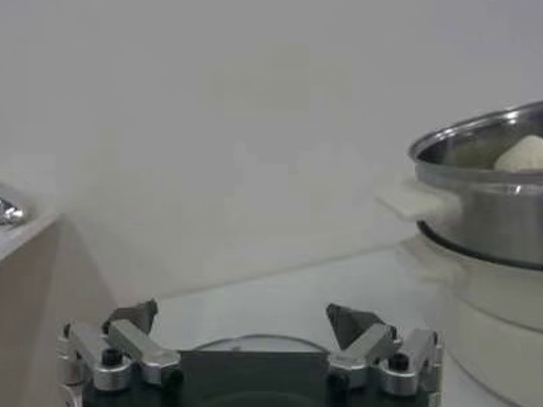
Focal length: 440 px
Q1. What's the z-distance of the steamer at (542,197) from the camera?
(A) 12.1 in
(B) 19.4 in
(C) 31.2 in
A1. A

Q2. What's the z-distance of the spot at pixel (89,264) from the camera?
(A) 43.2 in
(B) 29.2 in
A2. B

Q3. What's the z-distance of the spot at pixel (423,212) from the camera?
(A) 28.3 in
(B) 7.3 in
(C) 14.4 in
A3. C

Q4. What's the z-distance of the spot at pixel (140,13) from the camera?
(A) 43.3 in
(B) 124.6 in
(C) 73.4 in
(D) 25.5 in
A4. D

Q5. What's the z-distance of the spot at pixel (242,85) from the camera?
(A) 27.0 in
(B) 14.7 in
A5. A

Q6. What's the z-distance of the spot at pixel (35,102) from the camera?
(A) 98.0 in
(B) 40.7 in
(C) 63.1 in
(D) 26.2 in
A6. D

